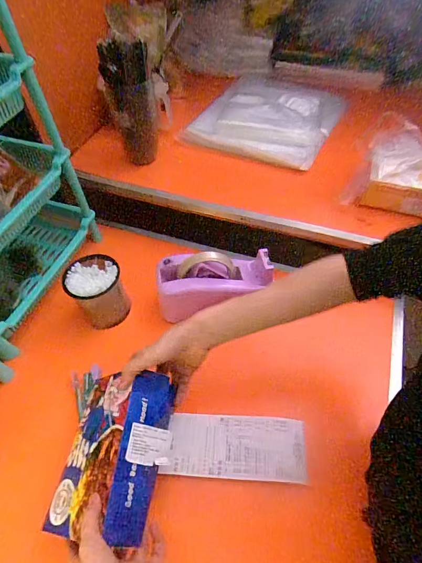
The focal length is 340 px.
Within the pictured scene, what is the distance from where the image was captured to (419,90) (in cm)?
53.4

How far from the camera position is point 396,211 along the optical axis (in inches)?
22.95

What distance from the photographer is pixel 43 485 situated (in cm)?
52.9

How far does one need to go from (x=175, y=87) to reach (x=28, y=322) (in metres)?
0.686

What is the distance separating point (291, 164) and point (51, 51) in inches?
18.53

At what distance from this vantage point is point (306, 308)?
414mm

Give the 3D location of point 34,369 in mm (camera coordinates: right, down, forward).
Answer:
(-300, 150, 578)

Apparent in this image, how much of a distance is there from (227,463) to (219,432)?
0.039 m

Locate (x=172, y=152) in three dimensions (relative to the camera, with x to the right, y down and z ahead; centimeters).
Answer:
(-8.2, -28.0, 73.6)

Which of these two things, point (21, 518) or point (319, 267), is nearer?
point (319, 267)

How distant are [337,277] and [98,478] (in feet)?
1.137

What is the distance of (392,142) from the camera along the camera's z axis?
550 mm

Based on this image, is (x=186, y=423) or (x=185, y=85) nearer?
(x=186, y=423)

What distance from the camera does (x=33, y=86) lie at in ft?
1.545

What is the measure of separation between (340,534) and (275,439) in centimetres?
14.9

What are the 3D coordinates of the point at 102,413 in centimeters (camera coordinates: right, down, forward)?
(-13.4, 16.2, 41.7)

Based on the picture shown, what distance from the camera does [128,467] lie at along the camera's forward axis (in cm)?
36.7

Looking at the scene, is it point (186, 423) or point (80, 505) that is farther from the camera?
point (186, 423)

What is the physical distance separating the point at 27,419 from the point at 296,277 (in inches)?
19.25

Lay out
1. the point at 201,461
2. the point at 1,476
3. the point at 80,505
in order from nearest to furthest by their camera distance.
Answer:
the point at 80,505 < the point at 201,461 < the point at 1,476

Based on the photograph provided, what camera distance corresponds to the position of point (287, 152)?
0.688 m

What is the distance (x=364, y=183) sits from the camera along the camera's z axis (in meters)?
0.570

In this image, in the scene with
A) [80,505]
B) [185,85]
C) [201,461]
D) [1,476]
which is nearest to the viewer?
[80,505]
